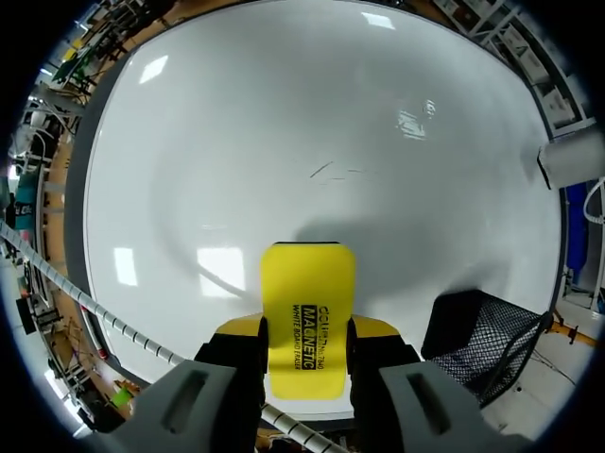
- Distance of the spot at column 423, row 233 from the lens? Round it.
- That's 6 inches.
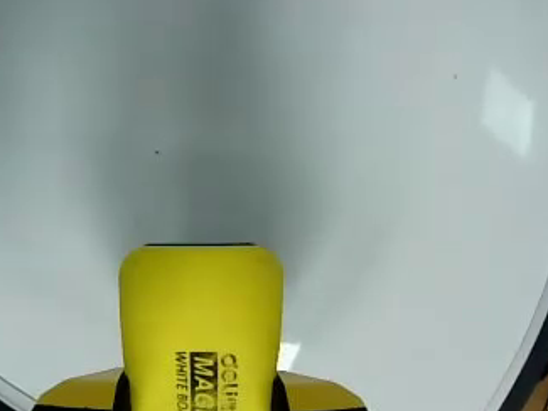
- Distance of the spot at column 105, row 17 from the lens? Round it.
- That's 6 inches.
